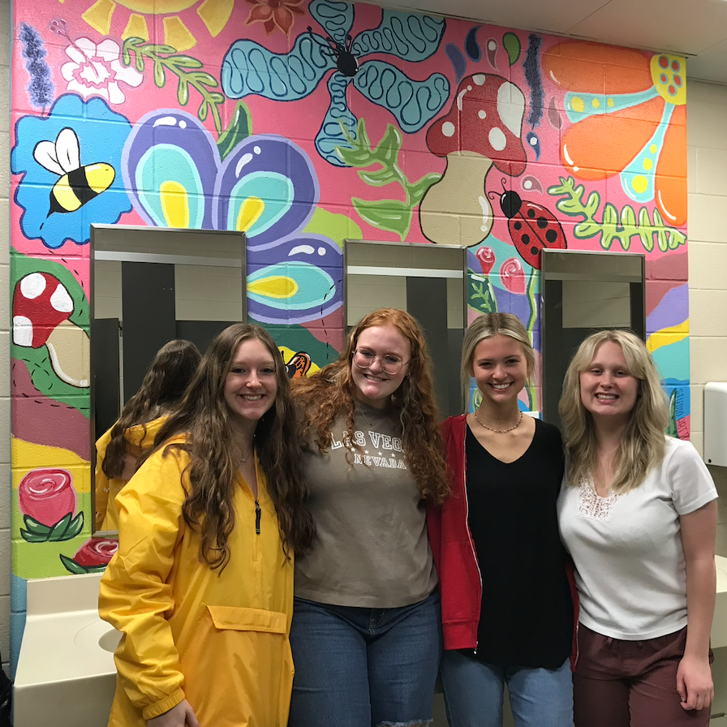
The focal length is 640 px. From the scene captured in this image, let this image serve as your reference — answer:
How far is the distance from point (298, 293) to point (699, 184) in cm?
187

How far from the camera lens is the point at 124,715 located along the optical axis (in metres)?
1.32

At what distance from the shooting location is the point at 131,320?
195 cm

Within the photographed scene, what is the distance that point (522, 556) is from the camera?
1562mm

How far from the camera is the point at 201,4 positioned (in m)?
2.03

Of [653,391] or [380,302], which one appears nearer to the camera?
[653,391]

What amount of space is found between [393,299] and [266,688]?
1.30 metres

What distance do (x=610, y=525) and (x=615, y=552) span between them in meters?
0.07

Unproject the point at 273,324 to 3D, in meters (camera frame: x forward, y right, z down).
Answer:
(2.10, -0.30, -0.13)

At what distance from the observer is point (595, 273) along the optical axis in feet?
8.12

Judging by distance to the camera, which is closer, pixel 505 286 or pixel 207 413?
pixel 207 413

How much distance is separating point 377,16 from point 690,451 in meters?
1.74

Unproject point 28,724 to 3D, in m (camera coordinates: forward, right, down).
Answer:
(1.44, -0.76, 0.82)

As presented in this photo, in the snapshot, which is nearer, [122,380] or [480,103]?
[122,380]

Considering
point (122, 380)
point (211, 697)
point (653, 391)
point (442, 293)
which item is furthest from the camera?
point (442, 293)

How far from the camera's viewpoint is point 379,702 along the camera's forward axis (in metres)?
1.49

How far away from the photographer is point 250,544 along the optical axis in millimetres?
1394

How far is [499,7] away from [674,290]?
4.23 ft

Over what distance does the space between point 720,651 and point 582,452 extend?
121 cm

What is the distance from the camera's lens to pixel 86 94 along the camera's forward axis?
6.30 ft

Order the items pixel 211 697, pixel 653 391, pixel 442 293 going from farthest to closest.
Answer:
1. pixel 442 293
2. pixel 653 391
3. pixel 211 697

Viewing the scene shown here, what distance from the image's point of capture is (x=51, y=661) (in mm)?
1585

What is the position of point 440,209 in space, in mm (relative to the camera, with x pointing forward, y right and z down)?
(2293, 280, -555)
